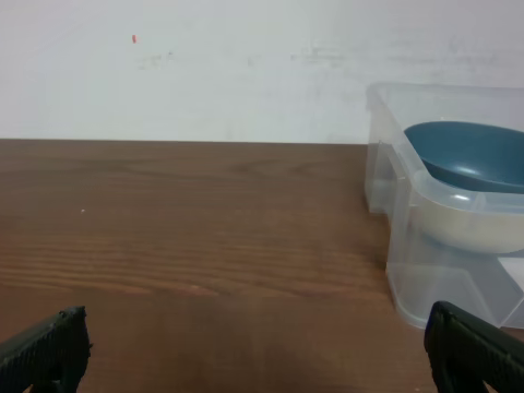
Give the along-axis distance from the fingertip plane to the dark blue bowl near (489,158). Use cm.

Around 32.9 cm to go.

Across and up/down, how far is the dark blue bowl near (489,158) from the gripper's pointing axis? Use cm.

Shift 28.7 cm right and 7.1 cm down.

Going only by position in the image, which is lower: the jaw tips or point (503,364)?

Point (503,364) is lower in the image.

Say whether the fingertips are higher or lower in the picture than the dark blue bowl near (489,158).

In the picture, the fingertips appear lower than the dark blue bowl near (489,158).

